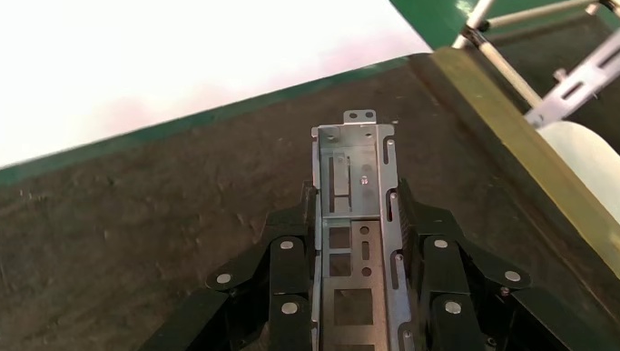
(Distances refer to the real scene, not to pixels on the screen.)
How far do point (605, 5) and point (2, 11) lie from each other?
1.764 meters

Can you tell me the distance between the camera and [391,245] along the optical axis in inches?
5.84

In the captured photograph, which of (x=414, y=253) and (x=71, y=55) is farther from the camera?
(x=71, y=55)

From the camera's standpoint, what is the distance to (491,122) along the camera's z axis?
1.068ft

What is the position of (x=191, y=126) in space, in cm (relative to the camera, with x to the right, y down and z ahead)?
(-8.2, -3.3, 28.0)

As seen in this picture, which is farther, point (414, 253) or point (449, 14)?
point (449, 14)

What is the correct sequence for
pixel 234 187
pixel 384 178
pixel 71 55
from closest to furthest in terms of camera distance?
pixel 384 178 < pixel 234 187 < pixel 71 55

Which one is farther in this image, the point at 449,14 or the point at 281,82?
the point at 449,14

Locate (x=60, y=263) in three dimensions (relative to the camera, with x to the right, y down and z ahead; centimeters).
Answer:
(-13.2, 4.7, 21.4)

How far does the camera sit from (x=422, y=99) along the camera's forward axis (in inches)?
13.24

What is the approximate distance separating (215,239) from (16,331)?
10.2cm

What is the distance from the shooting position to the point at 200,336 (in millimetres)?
89

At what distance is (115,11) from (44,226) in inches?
10.10

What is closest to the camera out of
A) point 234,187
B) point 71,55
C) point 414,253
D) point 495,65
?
point 414,253

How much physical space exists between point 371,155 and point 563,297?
19.2 centimetres

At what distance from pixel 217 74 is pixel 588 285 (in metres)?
0.369

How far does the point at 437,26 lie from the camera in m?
1.313

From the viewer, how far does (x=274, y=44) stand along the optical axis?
459mm

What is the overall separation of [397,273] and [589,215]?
24.3 cm

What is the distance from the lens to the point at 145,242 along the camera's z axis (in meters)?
0.227

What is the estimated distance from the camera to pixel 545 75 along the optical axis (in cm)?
110.4

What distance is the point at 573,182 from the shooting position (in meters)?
0.308

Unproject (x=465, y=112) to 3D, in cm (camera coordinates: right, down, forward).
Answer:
(13.1, -5.3, 32.8)
